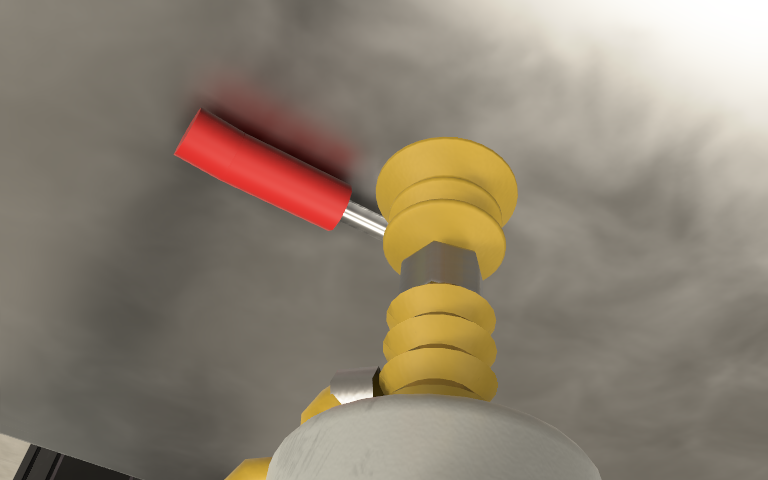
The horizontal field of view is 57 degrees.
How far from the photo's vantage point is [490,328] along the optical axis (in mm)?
103

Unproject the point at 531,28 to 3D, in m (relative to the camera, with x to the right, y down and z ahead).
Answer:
(0.052, -0.075, 0.249)

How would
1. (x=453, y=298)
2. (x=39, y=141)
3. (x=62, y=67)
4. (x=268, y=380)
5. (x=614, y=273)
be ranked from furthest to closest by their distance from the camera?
1. (x=268, y=380)
2. (x=614, y=273)
3. (x=39, y=141)
4. (x=62, y=67)
5. (x=453, y=298)

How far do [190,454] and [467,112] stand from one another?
340 millimetres

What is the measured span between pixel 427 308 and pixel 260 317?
0.29 meters

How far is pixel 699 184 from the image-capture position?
0.29 meters

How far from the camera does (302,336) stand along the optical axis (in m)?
0.39

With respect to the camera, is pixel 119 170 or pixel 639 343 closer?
pixel 119 170

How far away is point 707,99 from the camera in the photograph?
10.32 inches

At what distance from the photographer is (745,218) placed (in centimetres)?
30.0

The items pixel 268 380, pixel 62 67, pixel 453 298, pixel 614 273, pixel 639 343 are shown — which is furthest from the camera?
pixel 268 380

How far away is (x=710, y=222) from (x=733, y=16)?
0.10m

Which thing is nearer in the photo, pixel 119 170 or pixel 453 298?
pixel 453 298

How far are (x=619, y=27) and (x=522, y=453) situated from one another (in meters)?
0.21

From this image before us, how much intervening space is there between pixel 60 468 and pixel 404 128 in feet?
3.15

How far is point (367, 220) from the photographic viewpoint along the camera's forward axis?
0.30 meters

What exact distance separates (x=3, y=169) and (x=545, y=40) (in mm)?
244

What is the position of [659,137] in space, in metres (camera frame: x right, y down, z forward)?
(0.108, -0.040, 0.276)

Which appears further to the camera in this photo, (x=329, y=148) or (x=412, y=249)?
(x=329, y=148)

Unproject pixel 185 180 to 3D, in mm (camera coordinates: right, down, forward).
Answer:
(-89, -27, 314)

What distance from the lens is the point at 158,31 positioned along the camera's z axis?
263 mm

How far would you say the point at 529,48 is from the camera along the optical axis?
10.02 inches

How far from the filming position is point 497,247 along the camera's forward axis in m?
0.11
